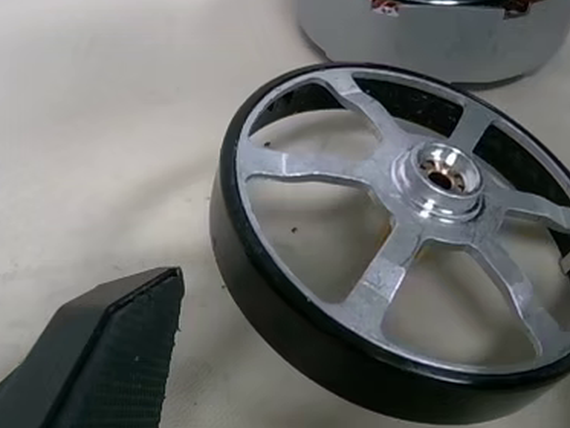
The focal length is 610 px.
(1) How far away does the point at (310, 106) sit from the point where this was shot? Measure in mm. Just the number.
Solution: 138
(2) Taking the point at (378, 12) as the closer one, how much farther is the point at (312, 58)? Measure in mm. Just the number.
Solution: 29
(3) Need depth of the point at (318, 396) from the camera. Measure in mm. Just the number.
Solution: 113
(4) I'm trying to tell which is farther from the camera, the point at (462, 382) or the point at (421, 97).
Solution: point at (421, 97)
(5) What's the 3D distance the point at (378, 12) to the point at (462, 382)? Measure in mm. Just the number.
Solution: 109
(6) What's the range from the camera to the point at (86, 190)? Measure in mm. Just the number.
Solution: 152
